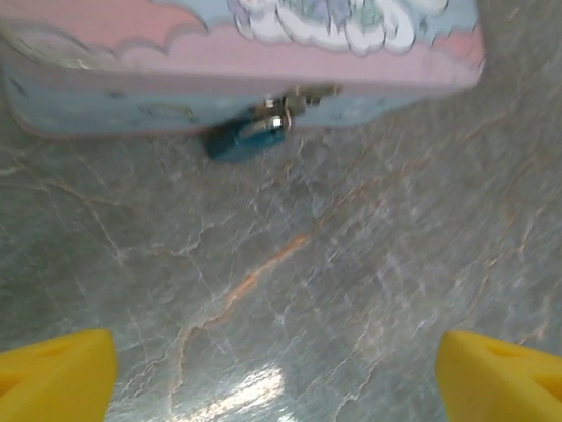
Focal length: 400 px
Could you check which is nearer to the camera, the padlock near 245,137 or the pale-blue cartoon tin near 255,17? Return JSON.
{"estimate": "pale-blue cartoon tin"}

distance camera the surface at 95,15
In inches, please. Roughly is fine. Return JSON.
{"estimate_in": 3}

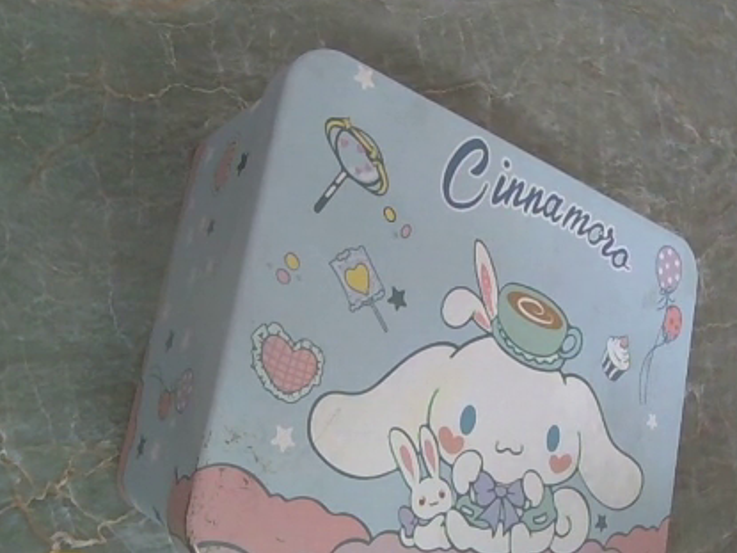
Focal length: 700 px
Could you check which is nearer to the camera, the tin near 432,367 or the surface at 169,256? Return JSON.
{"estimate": "tin near 432,367"}

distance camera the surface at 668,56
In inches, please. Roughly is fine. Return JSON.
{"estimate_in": 15}

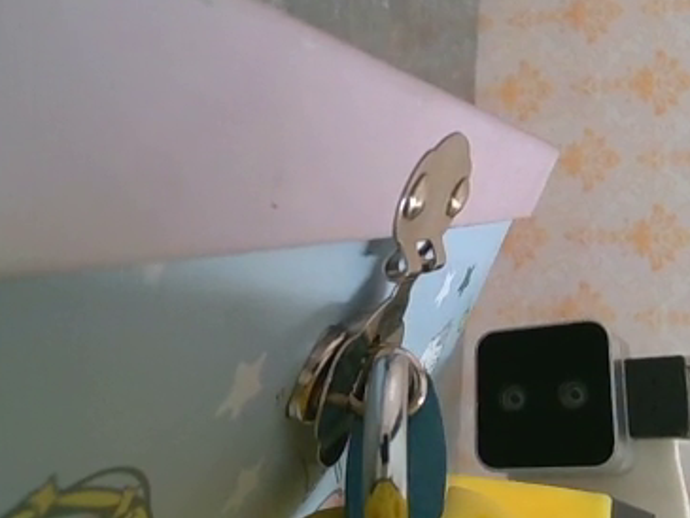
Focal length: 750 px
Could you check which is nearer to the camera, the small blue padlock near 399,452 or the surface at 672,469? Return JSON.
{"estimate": "small blue padlock near 399,452"}

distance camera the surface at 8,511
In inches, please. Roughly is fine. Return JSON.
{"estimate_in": 2}

